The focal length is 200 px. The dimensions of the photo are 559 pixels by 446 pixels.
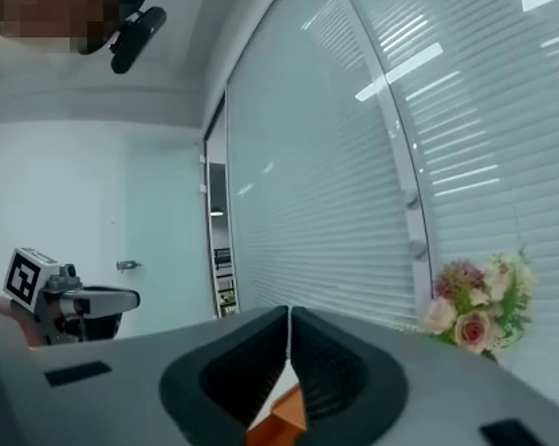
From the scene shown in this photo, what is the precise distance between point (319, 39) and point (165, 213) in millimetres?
1975

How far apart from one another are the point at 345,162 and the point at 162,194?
6.503 ft

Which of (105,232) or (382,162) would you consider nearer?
(382,162)

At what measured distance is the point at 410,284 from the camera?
1.210 feet

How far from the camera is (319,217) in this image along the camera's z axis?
0.60m

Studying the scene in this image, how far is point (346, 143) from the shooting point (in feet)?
1.61

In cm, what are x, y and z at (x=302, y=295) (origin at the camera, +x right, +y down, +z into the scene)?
(8.0, 26.1, 70.5)

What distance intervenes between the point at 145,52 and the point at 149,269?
2.65 metres

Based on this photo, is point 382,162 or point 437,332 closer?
point 437,332

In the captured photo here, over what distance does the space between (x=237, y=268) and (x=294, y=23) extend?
133.9 centimetres

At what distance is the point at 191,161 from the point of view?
6.885 feet

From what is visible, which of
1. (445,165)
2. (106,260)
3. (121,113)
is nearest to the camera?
(445,165)

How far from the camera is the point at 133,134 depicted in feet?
5.99

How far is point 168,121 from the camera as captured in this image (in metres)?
2.04

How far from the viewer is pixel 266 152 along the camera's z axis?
2.885ft

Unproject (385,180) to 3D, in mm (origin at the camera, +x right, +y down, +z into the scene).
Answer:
(235, -93, 407)

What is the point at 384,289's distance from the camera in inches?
16.75

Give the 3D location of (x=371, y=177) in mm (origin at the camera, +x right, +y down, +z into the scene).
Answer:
(217, -105, 437)

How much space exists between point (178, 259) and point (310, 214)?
174.2 cm

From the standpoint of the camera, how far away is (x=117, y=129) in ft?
5.72

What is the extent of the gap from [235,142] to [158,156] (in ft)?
4.13

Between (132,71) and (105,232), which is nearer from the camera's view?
(105,232)

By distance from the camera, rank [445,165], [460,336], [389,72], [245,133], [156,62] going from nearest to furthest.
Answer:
[460,336], [445,165], [389,72], [245,133], [156,62]
